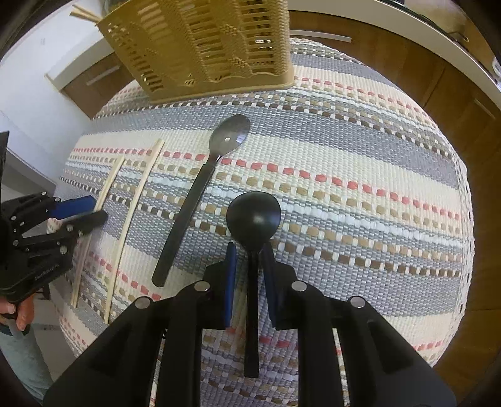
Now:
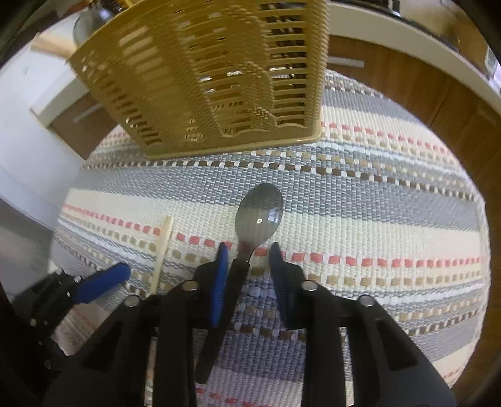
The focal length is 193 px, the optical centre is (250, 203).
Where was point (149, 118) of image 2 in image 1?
[155, 67]
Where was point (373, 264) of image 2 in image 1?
[327, 181]
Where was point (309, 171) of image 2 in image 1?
[276, 107]
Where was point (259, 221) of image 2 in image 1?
[227, 139]
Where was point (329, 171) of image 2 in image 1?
[293, 108]
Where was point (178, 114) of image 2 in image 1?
[177, 64]
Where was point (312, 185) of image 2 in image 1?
[277, 117]
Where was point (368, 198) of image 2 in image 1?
[327, 129]
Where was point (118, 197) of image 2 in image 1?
[122, 133]
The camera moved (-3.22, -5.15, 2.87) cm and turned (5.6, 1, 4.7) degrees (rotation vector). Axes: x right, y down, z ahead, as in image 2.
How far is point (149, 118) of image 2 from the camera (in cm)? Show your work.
In image 1: (155, 67)
Lens distortion: too large to triangulate
Estimated depth ≈ 13.4 cm
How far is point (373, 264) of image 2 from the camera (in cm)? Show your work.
In image 1: (327, 181)
Lens distortion: too large to triangulate
Estimated depth ≈ 11.3 cm
